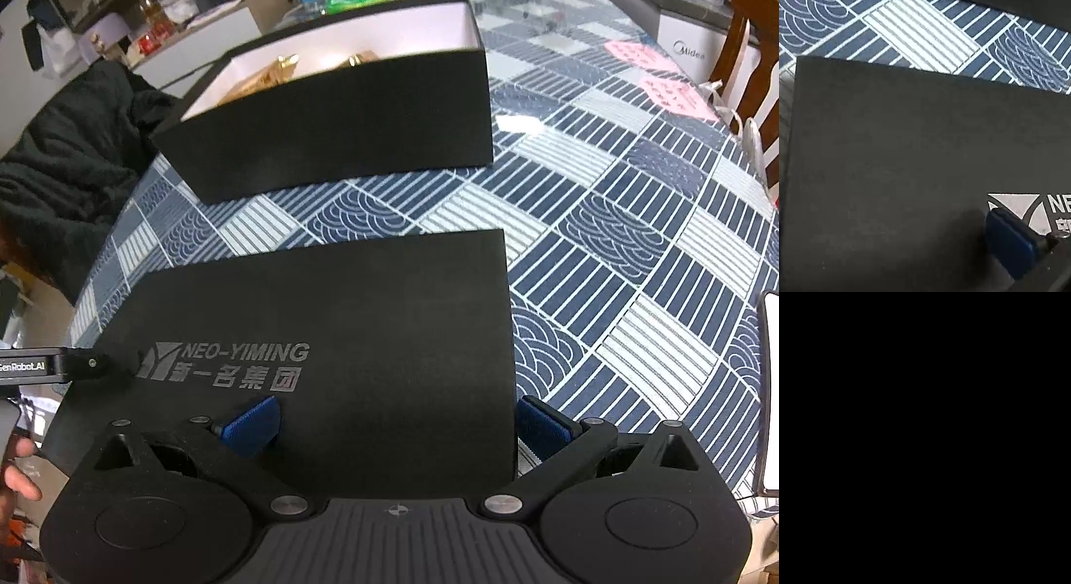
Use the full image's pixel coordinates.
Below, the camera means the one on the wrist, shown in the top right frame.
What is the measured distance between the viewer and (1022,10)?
324mm

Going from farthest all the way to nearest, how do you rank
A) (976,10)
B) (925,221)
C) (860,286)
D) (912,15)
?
(976,10) > (912,15) > (925,221) > (860,286)

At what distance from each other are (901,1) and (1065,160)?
0.182m

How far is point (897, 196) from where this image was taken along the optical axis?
0.504 ft

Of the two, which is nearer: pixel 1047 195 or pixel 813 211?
pixel 813 211

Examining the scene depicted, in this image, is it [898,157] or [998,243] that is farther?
[898,157]

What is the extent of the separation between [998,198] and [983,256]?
0.031 meters

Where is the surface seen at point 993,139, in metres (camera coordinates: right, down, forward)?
(0.036, -0.004, 0.192)

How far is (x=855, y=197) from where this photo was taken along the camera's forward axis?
0.147 meters

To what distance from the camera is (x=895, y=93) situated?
0.626 feet

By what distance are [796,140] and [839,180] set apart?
1.08 inches

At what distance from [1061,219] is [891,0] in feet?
0.694

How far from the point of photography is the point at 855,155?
0.524 ft

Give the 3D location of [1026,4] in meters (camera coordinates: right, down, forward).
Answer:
(0.097, -0.129, 0.317)

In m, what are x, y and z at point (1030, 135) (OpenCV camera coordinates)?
(0.060, -0.006, 0.204)

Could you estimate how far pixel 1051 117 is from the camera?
22.0 centimetres

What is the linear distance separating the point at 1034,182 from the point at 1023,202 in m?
0.015

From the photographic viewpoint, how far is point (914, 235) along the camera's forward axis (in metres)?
0.145

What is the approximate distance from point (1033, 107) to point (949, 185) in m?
0.088

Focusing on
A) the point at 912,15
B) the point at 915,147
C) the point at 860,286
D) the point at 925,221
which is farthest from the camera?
the point at 912,15

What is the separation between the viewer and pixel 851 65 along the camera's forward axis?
19.5cm

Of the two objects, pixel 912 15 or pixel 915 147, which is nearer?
pixel 915 147

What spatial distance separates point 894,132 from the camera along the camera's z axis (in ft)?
0.571
